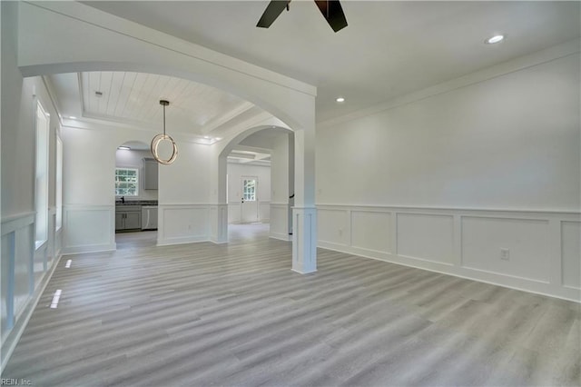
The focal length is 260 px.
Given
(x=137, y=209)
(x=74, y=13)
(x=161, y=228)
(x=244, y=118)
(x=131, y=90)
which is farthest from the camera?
(x=137, y=209)

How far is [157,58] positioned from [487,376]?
3492 mm

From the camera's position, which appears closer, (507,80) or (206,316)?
(206,316)

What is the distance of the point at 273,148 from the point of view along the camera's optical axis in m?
7.32

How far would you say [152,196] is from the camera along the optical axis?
9273 mm

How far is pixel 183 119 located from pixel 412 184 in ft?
14.5

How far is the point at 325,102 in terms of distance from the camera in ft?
14.4

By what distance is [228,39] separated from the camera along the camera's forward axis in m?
2.61

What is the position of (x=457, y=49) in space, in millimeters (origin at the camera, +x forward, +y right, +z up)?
(2834, 1806, 1552)

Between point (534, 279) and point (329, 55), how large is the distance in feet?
11.2

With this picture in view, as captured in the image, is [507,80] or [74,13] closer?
[74,13]

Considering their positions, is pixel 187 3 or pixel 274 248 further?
pixel 274 248

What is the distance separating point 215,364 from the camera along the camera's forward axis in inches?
65.3

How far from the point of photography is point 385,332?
206 cm

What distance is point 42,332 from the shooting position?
2033 mm

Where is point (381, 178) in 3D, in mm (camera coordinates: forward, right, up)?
(4523, 1570, 258)

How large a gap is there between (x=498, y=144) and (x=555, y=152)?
1.68 ft

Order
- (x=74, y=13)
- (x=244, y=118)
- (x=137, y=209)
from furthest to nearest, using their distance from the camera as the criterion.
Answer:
(x=137, y=209) > (x=244, y=118) > (x=74, y=13)

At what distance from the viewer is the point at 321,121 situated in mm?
5512

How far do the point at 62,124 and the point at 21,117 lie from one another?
3529 millimetres

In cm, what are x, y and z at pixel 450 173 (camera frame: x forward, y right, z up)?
(367, 224, 29)

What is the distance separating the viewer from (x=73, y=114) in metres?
4.66

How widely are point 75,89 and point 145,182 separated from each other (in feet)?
19.0
